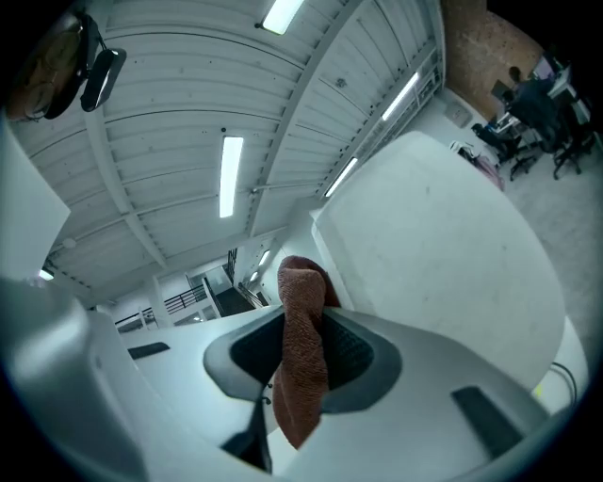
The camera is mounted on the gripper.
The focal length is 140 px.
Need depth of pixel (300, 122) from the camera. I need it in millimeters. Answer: 1813mm
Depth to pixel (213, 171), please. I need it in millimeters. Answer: 1681mm
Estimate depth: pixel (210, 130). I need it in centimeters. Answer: 121cm
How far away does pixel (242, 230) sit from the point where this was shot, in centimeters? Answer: 334cm
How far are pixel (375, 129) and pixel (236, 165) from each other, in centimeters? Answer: 352cm
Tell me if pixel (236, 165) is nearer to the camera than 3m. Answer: yes
